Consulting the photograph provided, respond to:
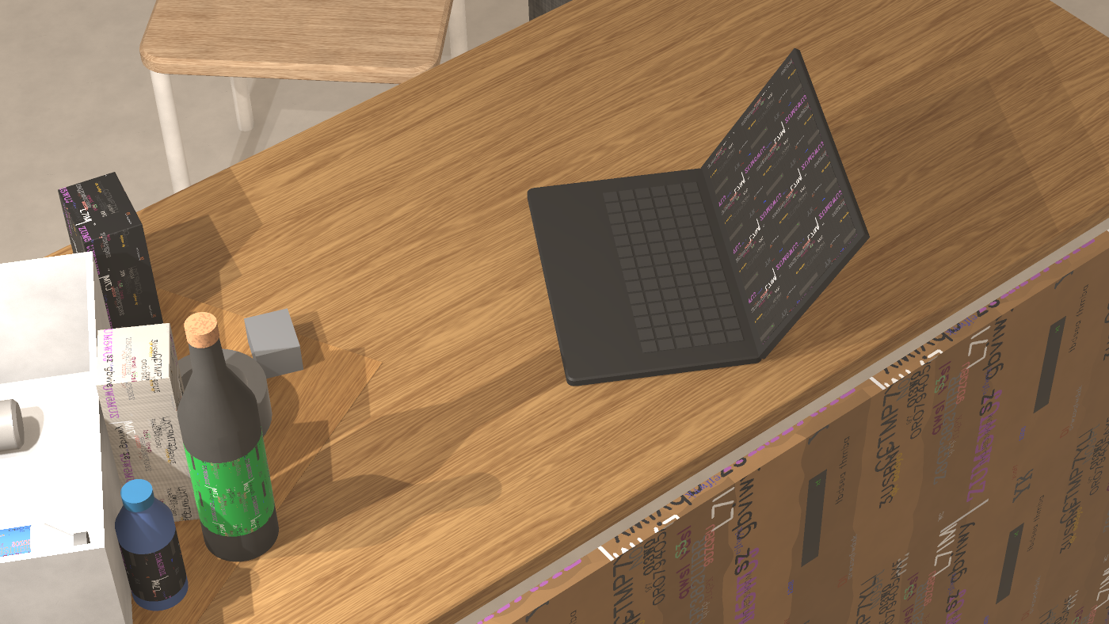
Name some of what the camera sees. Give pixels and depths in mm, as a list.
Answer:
- box (113, 249): 2305 mm
- bottle (225, 450): 2061 mm

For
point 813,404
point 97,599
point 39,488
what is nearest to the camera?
point 97,599

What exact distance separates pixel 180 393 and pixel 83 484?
0.604 ft

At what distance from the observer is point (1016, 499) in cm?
251.0

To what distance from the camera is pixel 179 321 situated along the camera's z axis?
7.944 ft

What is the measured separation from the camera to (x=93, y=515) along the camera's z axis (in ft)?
7.286

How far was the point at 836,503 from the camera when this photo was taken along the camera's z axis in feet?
7.316

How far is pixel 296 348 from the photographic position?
2339 mm

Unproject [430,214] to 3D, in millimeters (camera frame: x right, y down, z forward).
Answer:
(-145, -113, 2537)

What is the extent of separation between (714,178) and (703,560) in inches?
22.66

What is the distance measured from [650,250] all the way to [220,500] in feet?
2.023

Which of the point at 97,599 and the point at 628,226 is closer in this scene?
the point at 97,599

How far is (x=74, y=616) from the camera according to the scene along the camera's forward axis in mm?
2036

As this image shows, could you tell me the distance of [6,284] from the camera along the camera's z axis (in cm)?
225.7

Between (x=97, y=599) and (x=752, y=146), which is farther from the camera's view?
(x=752, y=146)

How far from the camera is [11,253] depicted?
11.582 feet

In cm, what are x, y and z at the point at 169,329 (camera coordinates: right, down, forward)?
(-37.5, 1.7, 211.3)

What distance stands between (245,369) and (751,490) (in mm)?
565
